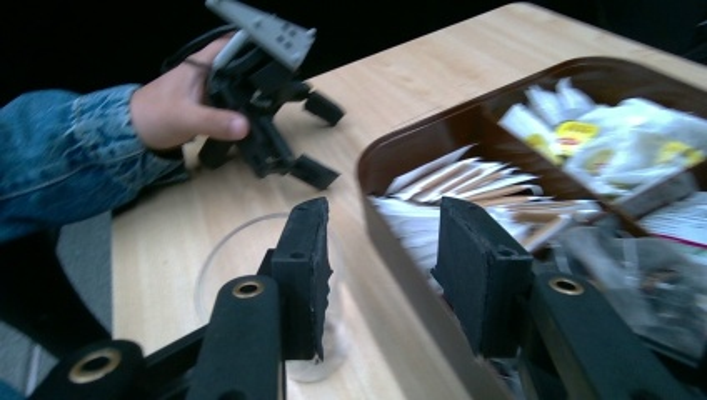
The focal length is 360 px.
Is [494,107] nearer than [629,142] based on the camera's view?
No

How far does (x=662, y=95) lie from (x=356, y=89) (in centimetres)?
28.9

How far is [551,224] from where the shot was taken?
0.213 meters

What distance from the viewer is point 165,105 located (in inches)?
11.34

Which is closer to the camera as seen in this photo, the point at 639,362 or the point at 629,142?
the point at 639,362

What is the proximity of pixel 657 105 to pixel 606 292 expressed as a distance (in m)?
0.189

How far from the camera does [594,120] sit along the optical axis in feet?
0.895

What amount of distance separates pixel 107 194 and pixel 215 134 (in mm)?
119

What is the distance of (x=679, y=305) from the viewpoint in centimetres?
17.4

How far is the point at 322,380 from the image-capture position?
0.225 meters

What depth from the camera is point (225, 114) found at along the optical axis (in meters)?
0.282

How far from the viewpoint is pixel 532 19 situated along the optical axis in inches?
19.34

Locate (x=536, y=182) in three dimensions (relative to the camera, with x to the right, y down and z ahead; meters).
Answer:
(0.130, -0.013, 0.255)

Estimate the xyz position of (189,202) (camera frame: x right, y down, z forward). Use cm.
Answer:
(-15.4, 0.1, 34.3)

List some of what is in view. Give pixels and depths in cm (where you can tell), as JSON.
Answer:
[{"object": "sachets", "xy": [466, 179], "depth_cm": 26.9}, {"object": "tray wall", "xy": [392, 242], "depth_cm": 22.7}, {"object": "glass", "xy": [232, 267]}]

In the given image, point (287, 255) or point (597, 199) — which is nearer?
point (287, 255)

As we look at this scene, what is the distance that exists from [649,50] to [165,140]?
520 millimetres

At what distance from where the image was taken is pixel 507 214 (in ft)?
0.726
